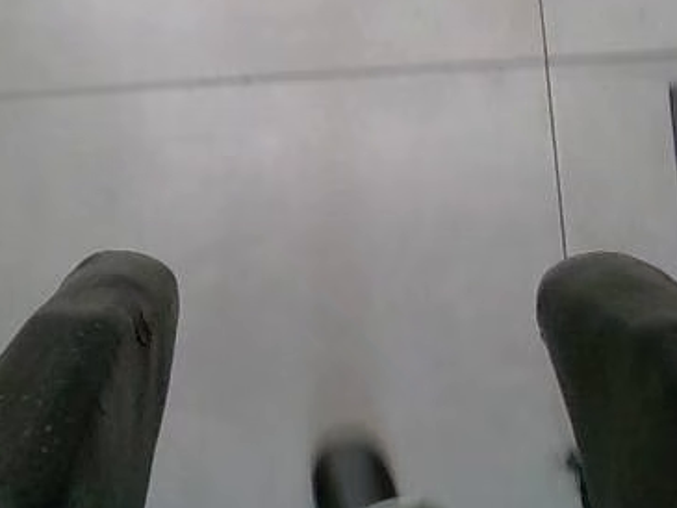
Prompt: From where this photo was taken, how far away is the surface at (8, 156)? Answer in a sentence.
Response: It's about 65.0 cm away.

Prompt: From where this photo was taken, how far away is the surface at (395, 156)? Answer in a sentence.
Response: It's about 66.3 cm away.

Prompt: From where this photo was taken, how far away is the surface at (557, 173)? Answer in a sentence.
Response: It's about 66.6 cm away.

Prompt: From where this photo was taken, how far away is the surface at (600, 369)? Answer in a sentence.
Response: It's about 8.6 cm away.

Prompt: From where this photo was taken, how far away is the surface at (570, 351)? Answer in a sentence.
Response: It's about 9.6 cm away.

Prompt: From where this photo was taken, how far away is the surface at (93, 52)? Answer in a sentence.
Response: It's about 66.0 cm away.

